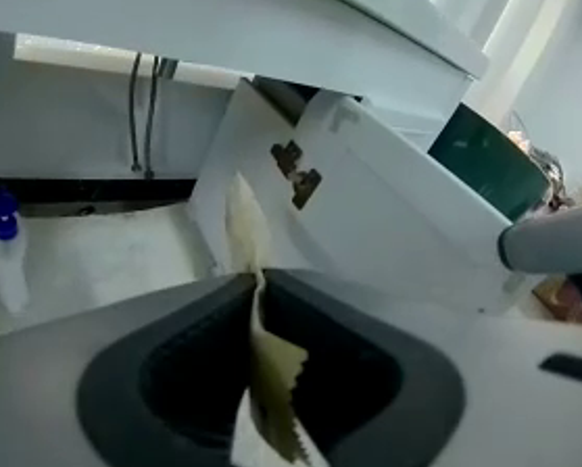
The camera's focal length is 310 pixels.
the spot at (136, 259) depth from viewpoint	22.6 inches.
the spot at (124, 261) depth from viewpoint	21.9 inches.
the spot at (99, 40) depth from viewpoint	6.0 inches.
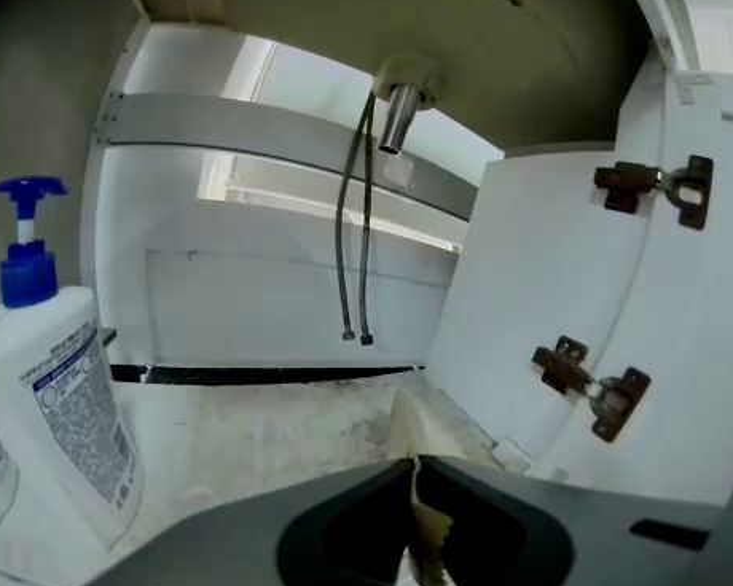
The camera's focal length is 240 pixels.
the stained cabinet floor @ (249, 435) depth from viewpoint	7.5 inches.
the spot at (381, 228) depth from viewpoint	20.8 inches.
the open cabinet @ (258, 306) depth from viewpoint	18.5 inches.
